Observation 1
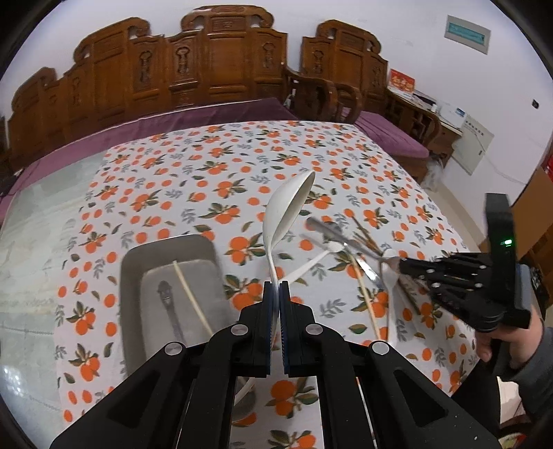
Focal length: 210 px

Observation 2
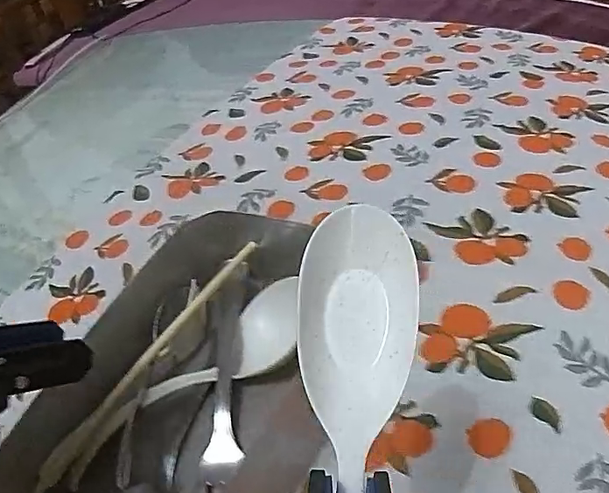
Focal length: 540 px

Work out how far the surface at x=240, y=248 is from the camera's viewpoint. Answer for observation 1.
Estimated at 11.9 in.
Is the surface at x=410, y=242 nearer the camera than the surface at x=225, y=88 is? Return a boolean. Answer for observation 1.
True
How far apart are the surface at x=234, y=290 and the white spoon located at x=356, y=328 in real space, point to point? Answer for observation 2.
Somewhere around 7.0 in.
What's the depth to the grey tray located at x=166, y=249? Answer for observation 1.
Looks like 9.5 in.
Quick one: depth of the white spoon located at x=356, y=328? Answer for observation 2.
Depth: 5.8 in.
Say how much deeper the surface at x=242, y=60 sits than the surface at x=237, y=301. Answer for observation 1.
Around 24.6 in deeper.
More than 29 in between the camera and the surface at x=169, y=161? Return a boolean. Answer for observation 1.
False
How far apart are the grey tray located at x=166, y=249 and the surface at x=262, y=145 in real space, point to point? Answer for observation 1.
Looks like 14.2 in.
